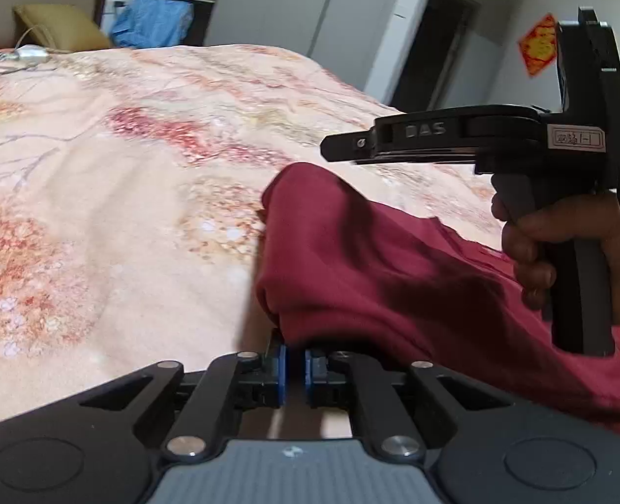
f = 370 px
Of the spot at x=482, y=36 and the spot at x=36, y=125, the one sitting further away is the spot at x=482, y=36.
The distance between the camera and the spot at x=293, y=419 comes out to 127 mm.
The distance between the camera and the spot at x=247, y=213 comes out to 246 mm.
Between the spot at x=207, y=119 and the spot at x=275, y=162, the distance is 136 mm.
The range from the camera to the spot at x=275, y=162 is 365 mm.
The difference in camera distance, the spot at x=484, y=2 minus the spot at x=207, y=119, is 2587 mm.
A straight line from the spot at x=484, y=2 to the spot at x=36, y=125 would be 4421 mm long.
